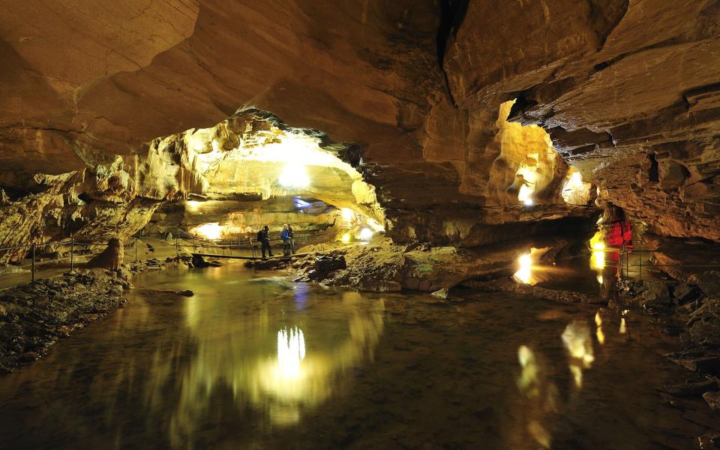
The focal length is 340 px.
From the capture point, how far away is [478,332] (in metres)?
5.72

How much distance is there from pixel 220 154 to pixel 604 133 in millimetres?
11166

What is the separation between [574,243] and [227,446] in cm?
1768

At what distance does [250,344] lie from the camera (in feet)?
16.9

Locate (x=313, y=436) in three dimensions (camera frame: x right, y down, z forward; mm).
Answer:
(-397, 1818, 2926)

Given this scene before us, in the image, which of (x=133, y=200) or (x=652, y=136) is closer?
(x=652, y=136)

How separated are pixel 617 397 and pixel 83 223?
42.8 ft

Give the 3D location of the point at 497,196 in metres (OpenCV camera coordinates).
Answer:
(4.01, -0.82, 9.91)

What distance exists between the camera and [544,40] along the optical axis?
4812 mm

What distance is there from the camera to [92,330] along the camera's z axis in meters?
5.62

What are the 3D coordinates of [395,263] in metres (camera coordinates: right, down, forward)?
(1.07, 1.16, 10.19)

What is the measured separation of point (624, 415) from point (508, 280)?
7340mm

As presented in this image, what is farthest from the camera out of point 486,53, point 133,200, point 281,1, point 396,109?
point 133,200

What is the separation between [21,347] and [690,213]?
1339 cm

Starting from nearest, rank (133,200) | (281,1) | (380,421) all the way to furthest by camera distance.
(380,421)
(281,1)
(133,200)

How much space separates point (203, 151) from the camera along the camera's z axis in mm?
11391

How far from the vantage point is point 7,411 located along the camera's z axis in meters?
3.19

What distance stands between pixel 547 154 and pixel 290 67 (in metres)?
9.39

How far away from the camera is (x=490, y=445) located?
9.18ft

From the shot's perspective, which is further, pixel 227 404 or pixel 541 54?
pixel 541 54

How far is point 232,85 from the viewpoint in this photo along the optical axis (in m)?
4.66

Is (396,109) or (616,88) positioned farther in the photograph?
(396,109)

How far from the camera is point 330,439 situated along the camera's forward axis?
2.88 m
